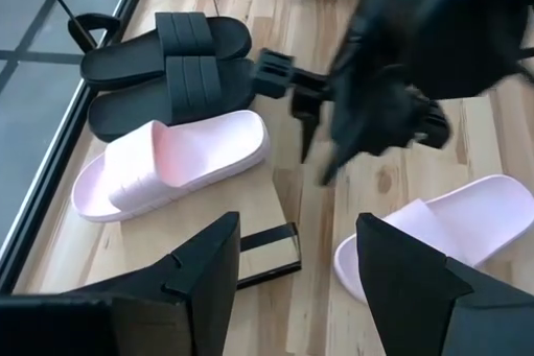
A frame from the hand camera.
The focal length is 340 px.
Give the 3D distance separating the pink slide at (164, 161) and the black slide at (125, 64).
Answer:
19.0 centimetres
